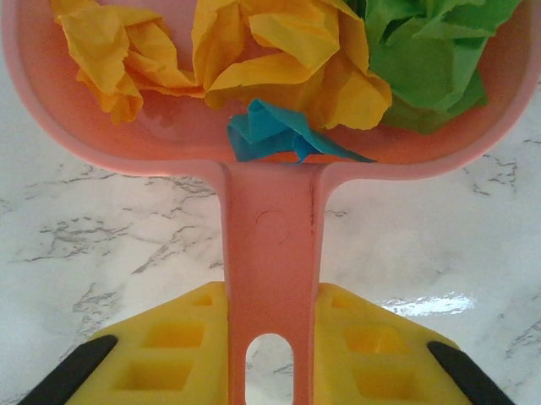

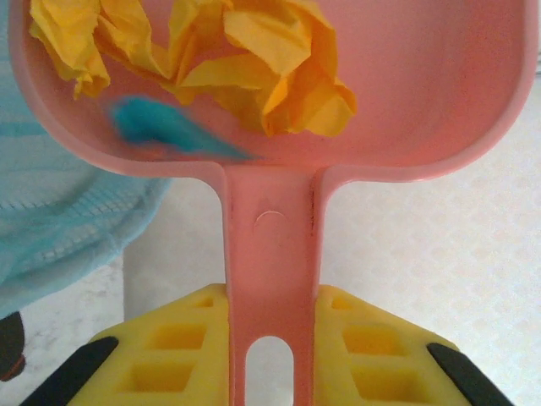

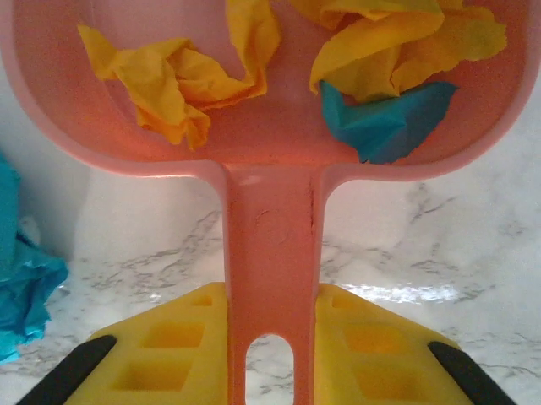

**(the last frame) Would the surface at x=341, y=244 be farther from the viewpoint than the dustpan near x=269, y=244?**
Yes

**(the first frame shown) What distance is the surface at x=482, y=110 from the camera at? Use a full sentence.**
Relative to the camera, the surface at x=482, y=110 sits at a depth of 8.9 centimetres.

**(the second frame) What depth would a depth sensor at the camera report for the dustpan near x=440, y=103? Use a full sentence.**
The range from the camera to the dustpan near x=440, y=103 is 11.1 centimetres.

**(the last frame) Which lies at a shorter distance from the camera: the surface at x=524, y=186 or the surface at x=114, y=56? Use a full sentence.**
Checking the surface at x=524, y=186 against the surface at x=114, y=56, the one with less depth is the surface at x=114, y=56.

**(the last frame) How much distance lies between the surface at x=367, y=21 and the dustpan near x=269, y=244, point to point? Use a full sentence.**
Measured point to point, the surface at x=367, y=21 and the dustpan near x=269, y=244 are 7.0 centimetres apart.

